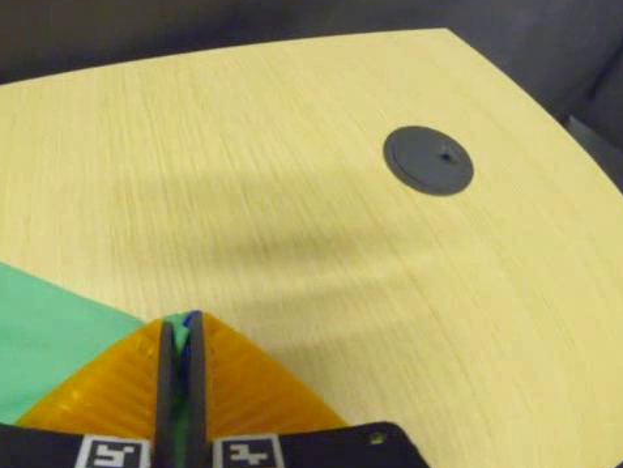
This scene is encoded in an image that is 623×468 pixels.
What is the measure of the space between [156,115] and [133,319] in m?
0.120

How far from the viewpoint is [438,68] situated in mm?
257

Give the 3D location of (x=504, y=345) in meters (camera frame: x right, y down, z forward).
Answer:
(0.085, 0.056, 0.160)

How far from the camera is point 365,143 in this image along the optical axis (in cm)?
20.5

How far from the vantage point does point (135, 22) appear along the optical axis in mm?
213

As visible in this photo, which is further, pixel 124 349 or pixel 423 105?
pixel 423 105

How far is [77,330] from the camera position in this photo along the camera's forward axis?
139 millimetres

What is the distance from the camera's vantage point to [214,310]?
148mm

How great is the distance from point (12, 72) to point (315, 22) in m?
0.220

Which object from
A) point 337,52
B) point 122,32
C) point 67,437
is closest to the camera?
point 67,437

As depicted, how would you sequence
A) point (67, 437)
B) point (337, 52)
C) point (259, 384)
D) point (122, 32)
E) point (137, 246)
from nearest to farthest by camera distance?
point (67, 437), point (259, 384), point (137, 246), point (122, 32), point (337, 52)

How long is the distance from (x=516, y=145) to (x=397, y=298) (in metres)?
0.136

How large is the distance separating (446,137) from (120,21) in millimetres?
211

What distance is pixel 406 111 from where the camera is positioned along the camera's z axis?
22.5 centimetres

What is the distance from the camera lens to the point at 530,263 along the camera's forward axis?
18.3cm

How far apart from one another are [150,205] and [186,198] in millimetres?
16

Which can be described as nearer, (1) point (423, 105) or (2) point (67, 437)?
(2) point (67, 437)

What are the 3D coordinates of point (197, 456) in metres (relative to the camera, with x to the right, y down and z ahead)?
(-0.019, 0.056, 0.077)

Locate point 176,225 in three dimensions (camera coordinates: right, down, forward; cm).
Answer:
(-5.4, -0.3, 16.4)

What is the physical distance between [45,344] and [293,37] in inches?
10.64

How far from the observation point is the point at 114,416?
0.086 m

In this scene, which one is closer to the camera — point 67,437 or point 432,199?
point 67,437

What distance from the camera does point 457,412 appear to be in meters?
0.143
